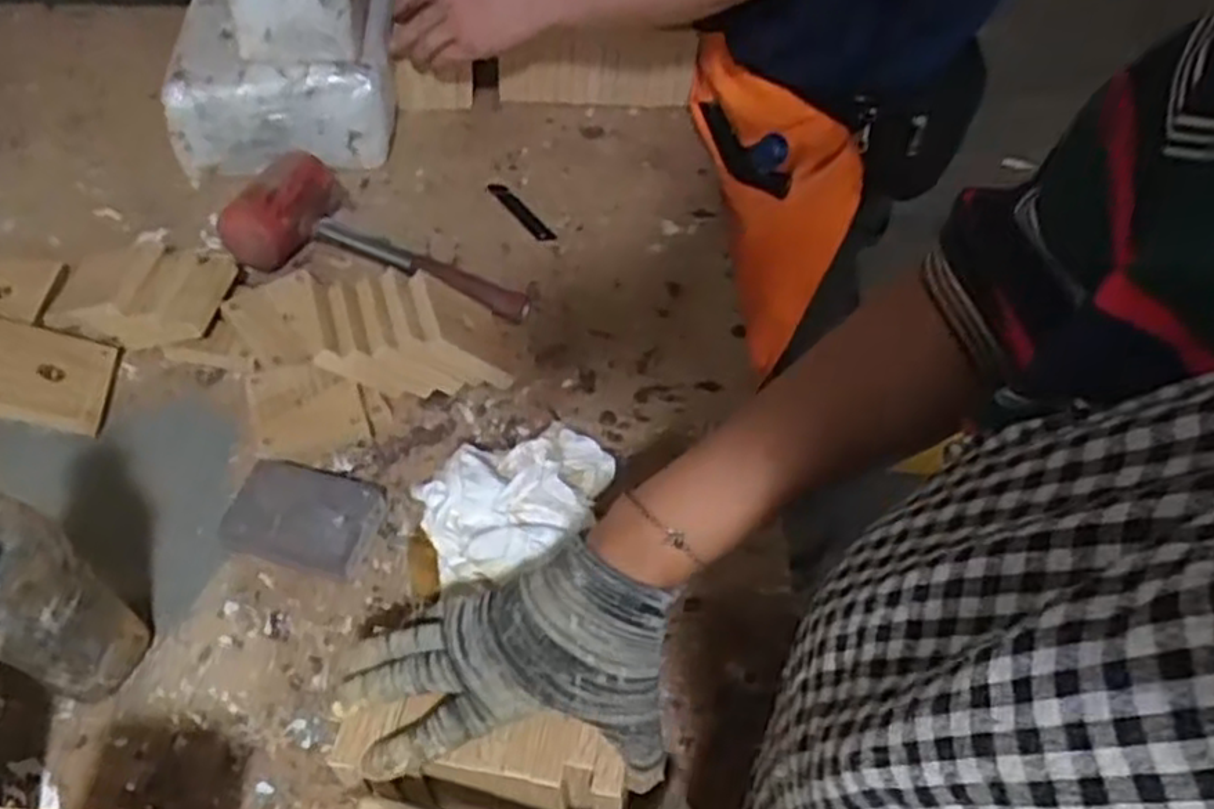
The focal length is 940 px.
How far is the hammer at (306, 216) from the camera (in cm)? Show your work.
Opposite edges: (217, 233), (525, 294)
Physical size parallel to the image plane ≈ 27.4 cm
Apparent size = sqrt((525 - 217)^2 + (294 - 233)^2) = 314 px
Depth = focal length * physical size / apparent size = 940 * 27.4 / 314 = 82.0 cm
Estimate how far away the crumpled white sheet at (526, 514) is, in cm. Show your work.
Opposite edges: (420, 528), (616, 467)
Physical size parallel to the image plane ≈ 14.0 cm
Apparent size = sqrt((616 - 420)^2 + (528 - 467)^2) = 205 px
Depth = focal length * physical size / apparent size = 940 * 14.0 / 205 = 64.2 cm
